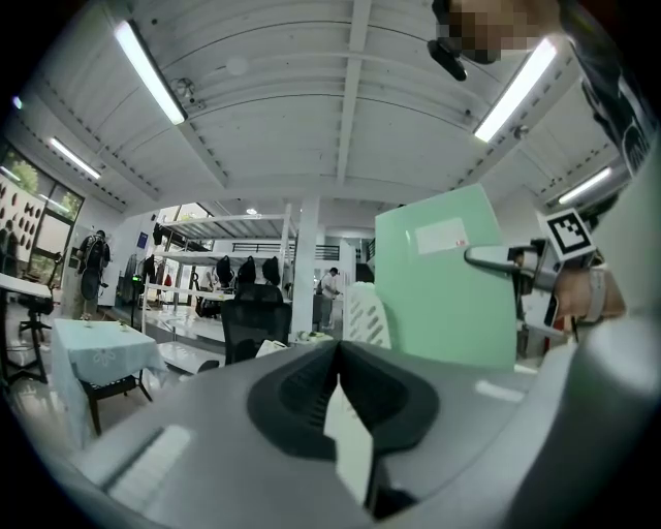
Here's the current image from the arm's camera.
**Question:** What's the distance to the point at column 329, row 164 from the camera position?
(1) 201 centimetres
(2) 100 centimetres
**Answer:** (1)

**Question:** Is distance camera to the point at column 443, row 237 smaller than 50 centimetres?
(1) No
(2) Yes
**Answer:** (2)

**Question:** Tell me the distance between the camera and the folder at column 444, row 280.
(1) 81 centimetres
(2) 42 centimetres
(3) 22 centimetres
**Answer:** (3)

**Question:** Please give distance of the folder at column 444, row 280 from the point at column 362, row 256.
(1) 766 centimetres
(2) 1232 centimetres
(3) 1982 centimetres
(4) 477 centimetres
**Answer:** (1)

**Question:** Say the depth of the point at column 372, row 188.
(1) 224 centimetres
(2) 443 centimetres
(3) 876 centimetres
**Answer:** (1)

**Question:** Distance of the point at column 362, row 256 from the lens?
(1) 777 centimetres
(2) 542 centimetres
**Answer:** (1)

